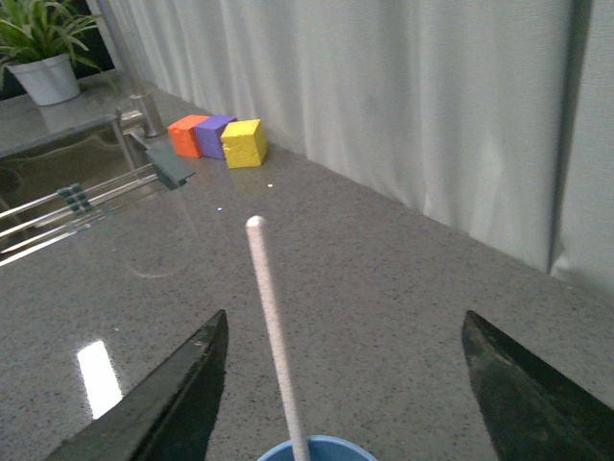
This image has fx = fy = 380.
<question>is the yellow block near (244, 143) over 4 centimeters wide</question>
<answer>yes</answer>
<question>How far off is the yellow block near (244, 143) from whoever took this picture? Roughly is fine. Tell me briefly.</question>
<answer>In this image, the depth of the yellow block near (244, 143) is roughly 65 centimeters.</answer>
